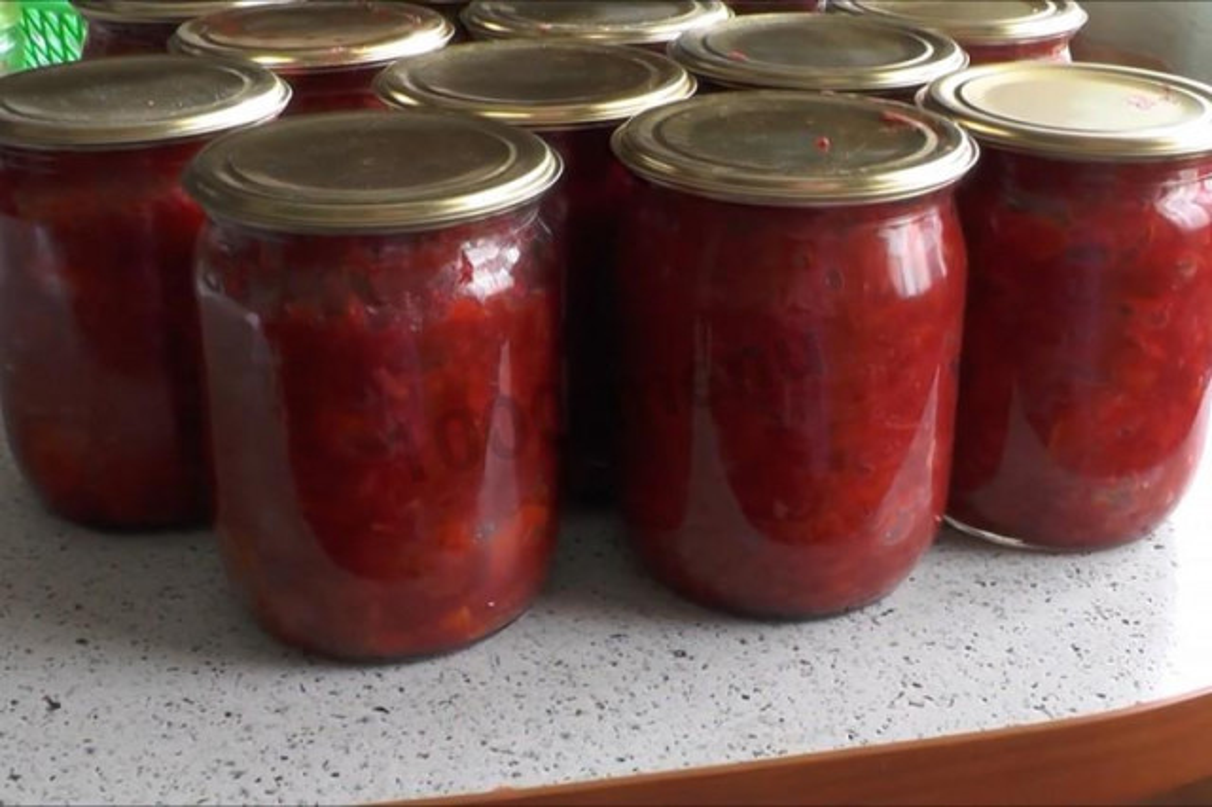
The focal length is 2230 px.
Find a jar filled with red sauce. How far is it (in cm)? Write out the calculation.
Location: (383, 376)
Endpoints: (372, 114), (394, 656)
Apparent size = √((394 − 372)² + (656 − 114)²) = 542 px
Actual size ≈ 12.9 cm
Distance = focal length × actual size ÷ apparent size = 2230 × 12.9 ÷ 542 = 53.1 cm
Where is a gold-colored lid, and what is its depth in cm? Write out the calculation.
Location: (370, 171)
Endpoints: (188, 179), (559, 163)
Apparent size = √((559 − 188)² + (179 − 163)²) = 371 px
Actual size ≈ 8.8 cm
Distance = focal length × actual size ÷ apparent size = 2230 × 8.8 ÷ 371 = 52.9 cm
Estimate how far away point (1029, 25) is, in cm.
68.0
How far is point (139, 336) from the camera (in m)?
0.587
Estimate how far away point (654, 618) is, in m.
0.576
